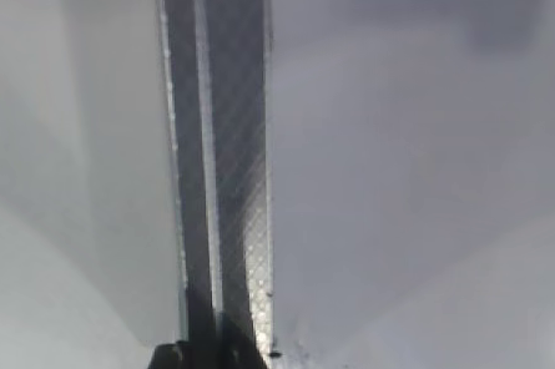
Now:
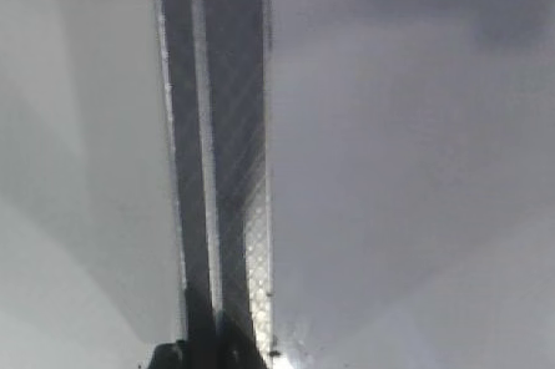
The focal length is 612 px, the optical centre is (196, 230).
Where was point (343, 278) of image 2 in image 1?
[340, 285]
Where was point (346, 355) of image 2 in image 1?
[342, 363]
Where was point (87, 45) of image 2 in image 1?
[87, 51]
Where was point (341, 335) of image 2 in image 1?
[337, 342]
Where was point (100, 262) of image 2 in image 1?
[97, 268]
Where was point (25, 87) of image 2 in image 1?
[25, 93]
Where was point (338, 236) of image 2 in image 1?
[335, 242]
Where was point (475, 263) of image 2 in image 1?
[471, 270]
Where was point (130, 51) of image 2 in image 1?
[129, 58]
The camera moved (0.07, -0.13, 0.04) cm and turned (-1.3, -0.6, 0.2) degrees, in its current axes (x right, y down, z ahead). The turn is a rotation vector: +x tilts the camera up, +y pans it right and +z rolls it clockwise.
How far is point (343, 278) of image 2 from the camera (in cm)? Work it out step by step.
Same point in image 1: (340, 285)
Lens distortion: small
Without the rotation = (340, 285) rotated by (1.3, 0.6, -0.2) degrees = (347, 271)
Parallax in y = 271 − 278 = -7 px, too small to triangulate
Estimated depth ≈ 11.1 cm
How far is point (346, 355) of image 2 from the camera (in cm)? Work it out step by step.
Same point in image 1: (342, 363)
Lens distortion: small
Without the rotation = (342, 363) rotated by (1.3, 0.6, -0.2) degrees = (349, 348)
Parallax in y = 348 − 355 = -7 px, too small to triangulate
Estimated depth ≈ 11.8 cm
